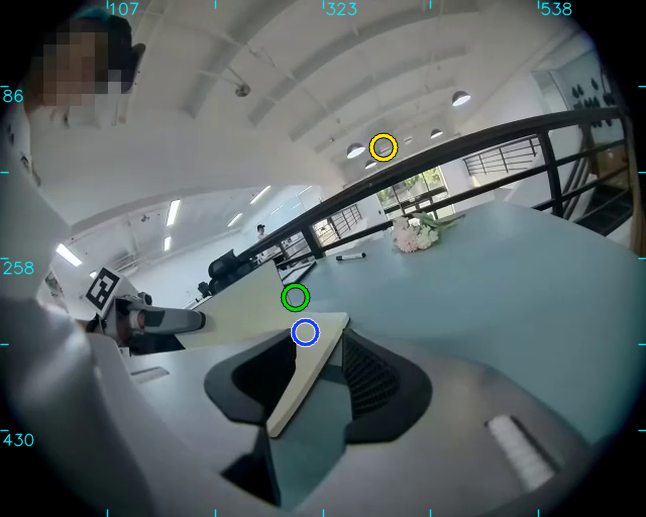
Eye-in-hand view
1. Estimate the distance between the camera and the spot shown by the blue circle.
around 0.25 m
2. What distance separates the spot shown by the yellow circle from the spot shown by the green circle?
around 6.37 m
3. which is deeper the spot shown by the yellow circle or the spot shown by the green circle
the spot shown by the yellow circle
